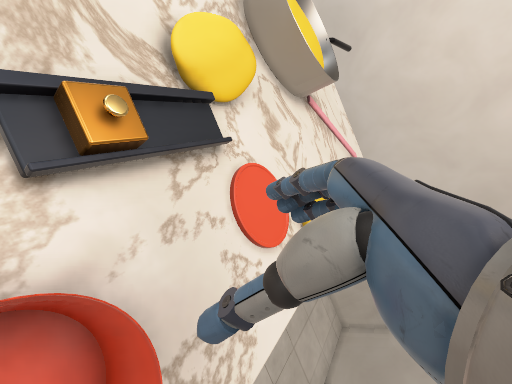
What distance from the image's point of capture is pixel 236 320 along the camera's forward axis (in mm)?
104

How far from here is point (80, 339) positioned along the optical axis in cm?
18.4

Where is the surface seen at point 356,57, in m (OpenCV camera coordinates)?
(0.699, -0.936, 1.671)

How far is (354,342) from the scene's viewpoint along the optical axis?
6.851 ft

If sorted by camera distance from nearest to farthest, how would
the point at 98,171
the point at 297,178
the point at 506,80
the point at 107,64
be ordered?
the point at 297,178, the point at 98,171, the point at 107,64, the point at 506,80

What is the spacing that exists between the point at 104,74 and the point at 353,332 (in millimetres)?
2622

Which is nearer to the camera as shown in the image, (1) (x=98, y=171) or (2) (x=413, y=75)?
(1) (x=98, y=171)

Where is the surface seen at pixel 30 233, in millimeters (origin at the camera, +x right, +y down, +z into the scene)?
(-170, 31, 181)

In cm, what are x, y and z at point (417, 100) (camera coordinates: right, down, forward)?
(104.9, -59.4, 155.9)

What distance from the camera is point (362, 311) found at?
2163 millimetres

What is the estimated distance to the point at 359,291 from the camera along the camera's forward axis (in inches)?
83.71

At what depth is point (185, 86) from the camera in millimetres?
359

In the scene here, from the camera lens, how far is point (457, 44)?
1.395 metres

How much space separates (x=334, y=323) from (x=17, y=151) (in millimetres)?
2567

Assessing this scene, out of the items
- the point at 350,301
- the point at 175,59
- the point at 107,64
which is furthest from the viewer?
the point at 350,301

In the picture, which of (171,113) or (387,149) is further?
(387,149)

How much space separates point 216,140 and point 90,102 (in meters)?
0.157

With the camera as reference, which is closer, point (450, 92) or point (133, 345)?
point (133, 345)

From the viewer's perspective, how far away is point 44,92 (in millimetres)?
197

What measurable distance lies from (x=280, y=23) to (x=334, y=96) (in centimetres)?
64.9

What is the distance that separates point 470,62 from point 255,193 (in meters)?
1.751

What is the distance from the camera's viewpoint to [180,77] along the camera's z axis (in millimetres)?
357

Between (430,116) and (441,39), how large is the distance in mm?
436
